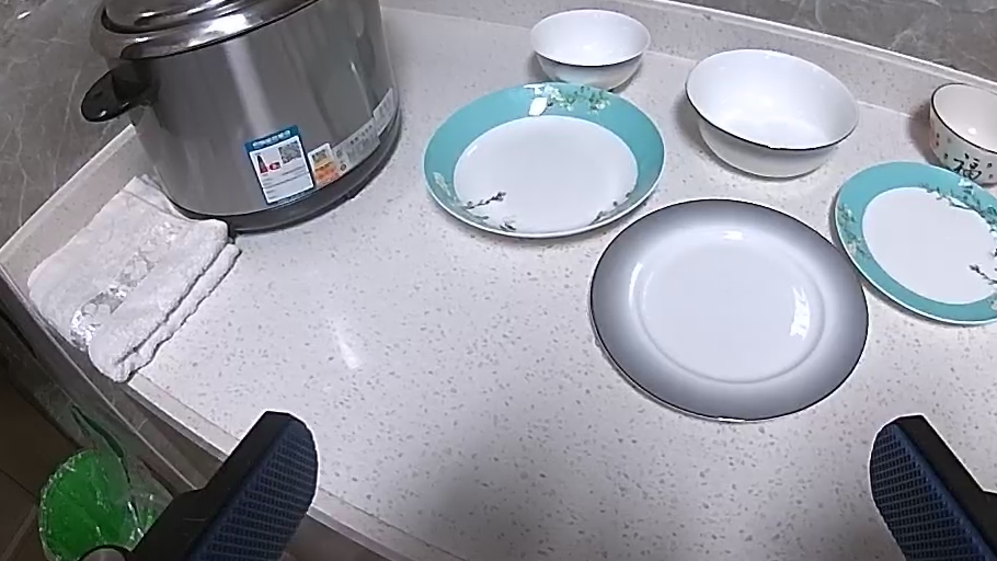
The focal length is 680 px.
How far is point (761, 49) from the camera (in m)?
0.69
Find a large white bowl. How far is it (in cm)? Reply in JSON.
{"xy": [769, 111], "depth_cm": 66.3}
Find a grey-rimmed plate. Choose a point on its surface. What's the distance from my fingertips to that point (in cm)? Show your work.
Where the fingertips would meet: at (596, 405), depth: about 13.1 cm
Grey-rimmed plate: at (729, 308), depth: about 48.1 cm
Forward = object depth - fingertip depth = 48.1 - 13.1 = 35.0 cm
Right of the fingertips: about 9.5 cm
Down from the fingertips: about 2.3 cm
Total distance = sqrt(forward^2 + right^2 + down^2) = sqrt(35.0^2 + 9.5^2 + 2.3^2) = 36.3 cm
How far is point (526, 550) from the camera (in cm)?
36.0
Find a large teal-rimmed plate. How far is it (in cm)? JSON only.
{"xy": [545, 160], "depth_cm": 60.1}
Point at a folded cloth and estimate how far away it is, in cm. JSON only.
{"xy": [132, 284], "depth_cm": 46.3}
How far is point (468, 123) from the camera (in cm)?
61.3
